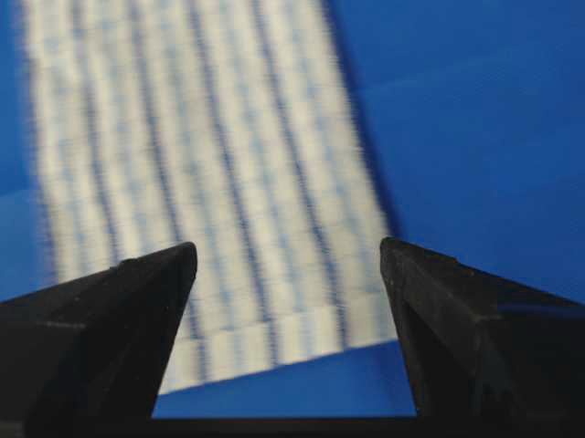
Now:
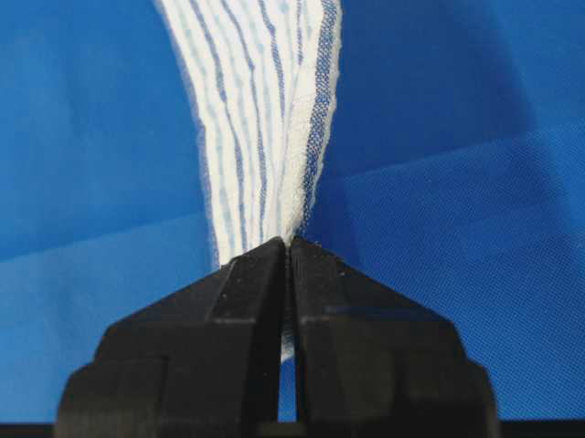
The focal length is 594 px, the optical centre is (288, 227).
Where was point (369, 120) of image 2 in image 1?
[358, 26]
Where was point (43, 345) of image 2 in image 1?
out of view
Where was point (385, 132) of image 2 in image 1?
[379, 40]
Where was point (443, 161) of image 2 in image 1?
[456, 73]
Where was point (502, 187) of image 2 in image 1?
[533, 102]
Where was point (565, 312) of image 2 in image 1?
out of view
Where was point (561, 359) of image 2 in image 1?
out of view
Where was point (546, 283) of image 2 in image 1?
out of view
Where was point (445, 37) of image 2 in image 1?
out of view
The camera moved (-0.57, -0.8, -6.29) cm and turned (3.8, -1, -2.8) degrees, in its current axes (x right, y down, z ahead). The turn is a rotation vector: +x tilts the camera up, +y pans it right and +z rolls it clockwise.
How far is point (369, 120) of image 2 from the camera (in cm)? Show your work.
Match in image 1: (358, 26)
Lens distortion: small
With the camera's turn undone = (358, 26) rotated by (-3.8, 1, 2.8) degrees = (376, 72)
Shift in y = 72 - 120 = -48 px
Pixels from centre = 72 - 227 = -155 px
Depth = (focal length * move down - pixels from centre * move ahead) / shift = (594 * (-0.8) - (-155) * (-6.29)) / (-48) = (-475.2 - 974.95) / (-48) = -1450.15 / (-48) = 30.2 cm
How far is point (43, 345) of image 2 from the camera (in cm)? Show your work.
Match in image 1: out of view, so can't triangulate
Depth: about 30.1 cm
